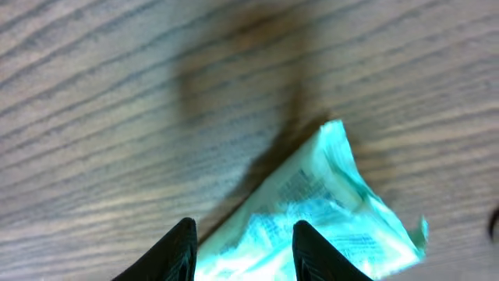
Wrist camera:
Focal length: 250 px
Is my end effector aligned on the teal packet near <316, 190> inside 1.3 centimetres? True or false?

false

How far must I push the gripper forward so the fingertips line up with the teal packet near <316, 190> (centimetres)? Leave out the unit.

1.9

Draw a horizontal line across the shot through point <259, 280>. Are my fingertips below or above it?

above

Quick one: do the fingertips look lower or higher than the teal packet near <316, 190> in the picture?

lower

